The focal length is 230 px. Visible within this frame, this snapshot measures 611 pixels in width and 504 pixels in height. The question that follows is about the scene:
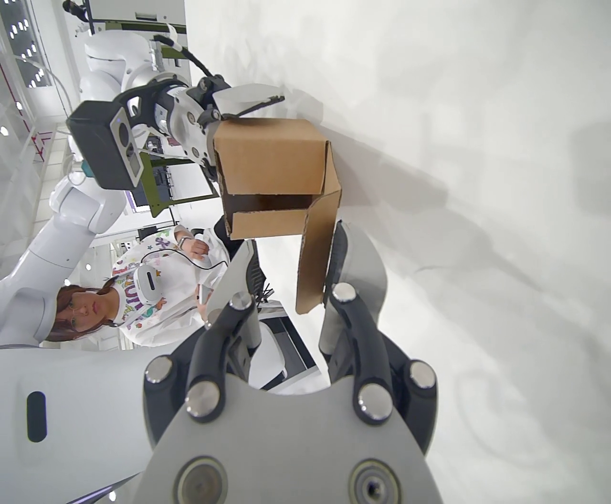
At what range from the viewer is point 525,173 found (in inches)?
3.81

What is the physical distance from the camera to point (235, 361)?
0.073 meters

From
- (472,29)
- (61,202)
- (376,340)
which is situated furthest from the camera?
(61,202)

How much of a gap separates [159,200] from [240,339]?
1.162m

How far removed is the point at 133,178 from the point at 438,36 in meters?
0.229

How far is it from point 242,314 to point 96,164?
0.592ft

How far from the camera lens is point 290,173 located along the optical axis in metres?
0.177

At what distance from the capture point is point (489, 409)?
0.139m

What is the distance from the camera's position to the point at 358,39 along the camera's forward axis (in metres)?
0.149

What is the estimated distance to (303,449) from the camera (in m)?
0.047

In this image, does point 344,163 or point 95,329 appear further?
point 95,329

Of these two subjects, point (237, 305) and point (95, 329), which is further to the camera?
point (95, 329)

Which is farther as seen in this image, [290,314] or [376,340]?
[290,314]

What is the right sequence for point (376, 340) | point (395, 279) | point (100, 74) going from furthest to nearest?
point (100, 74), point (395, 279), point (376, 340)

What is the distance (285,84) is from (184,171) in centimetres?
406.2

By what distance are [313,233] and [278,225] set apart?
8.4cm

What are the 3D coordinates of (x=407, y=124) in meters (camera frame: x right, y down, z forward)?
(0.066, -0.070, 0.139)

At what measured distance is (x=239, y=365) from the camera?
0.075 metres

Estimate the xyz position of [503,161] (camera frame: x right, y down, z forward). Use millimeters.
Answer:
(97, -36, 103)

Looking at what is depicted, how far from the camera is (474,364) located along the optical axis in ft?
0.469

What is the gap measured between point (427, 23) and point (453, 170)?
0.078 metres

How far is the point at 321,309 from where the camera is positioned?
31.8 cm

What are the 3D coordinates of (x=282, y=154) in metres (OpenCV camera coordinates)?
(-0.014, -0.061, 0.170)
